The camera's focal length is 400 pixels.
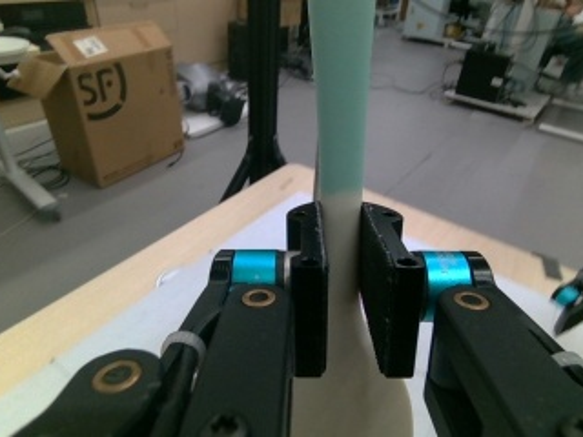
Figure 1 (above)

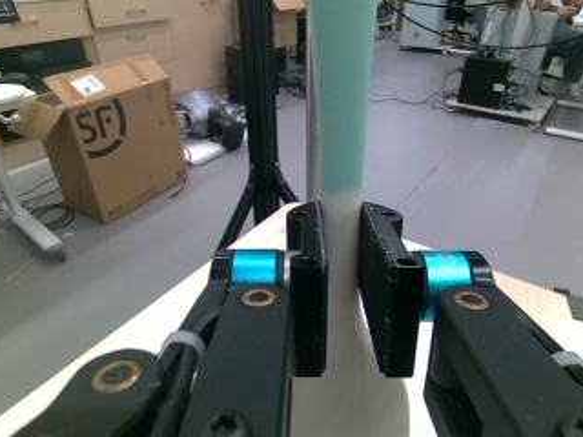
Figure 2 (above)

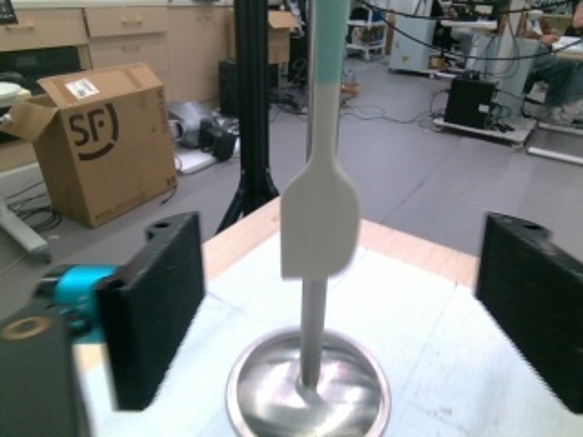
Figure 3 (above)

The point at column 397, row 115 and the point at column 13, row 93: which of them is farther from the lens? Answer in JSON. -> {"estimate": "point at column 397, row 115"}
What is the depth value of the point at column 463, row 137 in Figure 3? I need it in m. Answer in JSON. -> {"estimate_m": 2.98}
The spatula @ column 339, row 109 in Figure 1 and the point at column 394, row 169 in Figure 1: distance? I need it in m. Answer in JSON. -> {"estimate_m": 2.07}
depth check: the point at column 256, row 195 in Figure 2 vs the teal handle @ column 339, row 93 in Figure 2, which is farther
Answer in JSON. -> {"estimate": "point at column 256, row 195 in Figure 2"}
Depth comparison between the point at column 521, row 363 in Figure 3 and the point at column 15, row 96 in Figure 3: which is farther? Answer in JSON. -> {"estimate": "point at column 15, row 96 in Figure 3"}
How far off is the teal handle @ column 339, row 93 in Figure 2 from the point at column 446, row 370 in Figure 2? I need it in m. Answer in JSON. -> {"estimate_m": 0.06}
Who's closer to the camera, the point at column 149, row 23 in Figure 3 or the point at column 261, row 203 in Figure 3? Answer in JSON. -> {"estimate": "point at column 261, row 203 in Figure 3"}
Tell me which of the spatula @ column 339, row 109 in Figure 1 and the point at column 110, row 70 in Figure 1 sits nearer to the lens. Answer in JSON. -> {"estimate": "spatula @ column 339, row 109 in Figure 1"}
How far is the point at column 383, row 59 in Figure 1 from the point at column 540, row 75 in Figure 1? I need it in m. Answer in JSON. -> {"estimate_m": 1.55}
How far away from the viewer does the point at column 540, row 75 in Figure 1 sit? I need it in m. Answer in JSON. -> {"estimate_m": 3.12}
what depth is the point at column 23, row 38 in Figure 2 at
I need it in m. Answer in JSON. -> {"estimate_m": 2.08}
